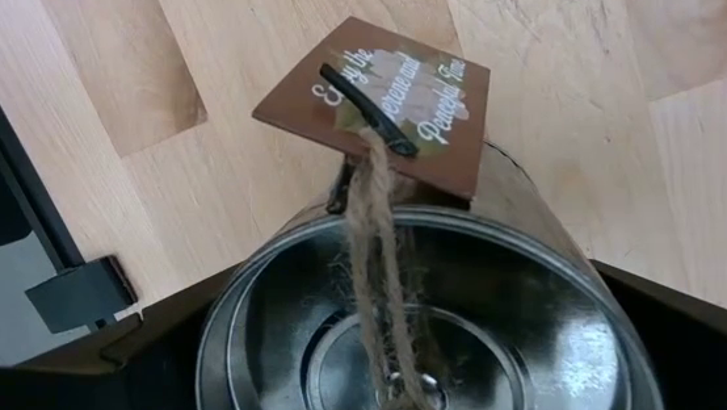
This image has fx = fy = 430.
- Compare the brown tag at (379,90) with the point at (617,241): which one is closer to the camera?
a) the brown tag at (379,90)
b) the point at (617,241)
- a
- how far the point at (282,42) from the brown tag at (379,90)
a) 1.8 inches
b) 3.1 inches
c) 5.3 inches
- b
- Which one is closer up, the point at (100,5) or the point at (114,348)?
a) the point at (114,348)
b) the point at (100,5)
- a
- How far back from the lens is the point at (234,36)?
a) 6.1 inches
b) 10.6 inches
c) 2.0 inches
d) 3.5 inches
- a
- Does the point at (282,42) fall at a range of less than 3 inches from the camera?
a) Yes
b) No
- b
